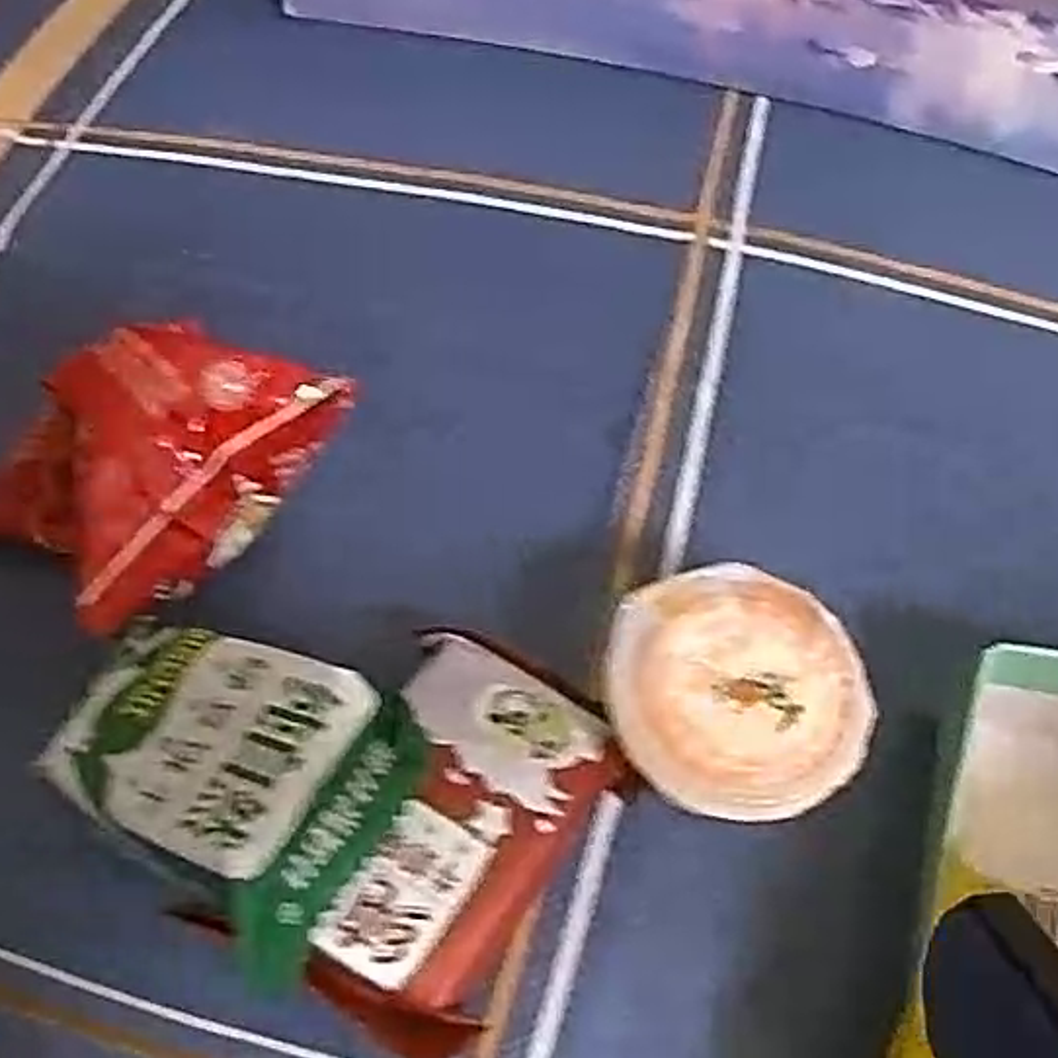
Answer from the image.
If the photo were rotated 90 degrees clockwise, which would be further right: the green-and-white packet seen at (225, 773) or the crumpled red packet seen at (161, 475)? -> the crumpled red packet
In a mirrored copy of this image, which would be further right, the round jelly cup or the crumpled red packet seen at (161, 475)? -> the crumpled red packet
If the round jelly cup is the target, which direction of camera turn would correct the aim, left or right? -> right
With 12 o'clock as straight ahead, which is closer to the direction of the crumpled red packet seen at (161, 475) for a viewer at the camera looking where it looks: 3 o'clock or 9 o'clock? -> 9 o'clock
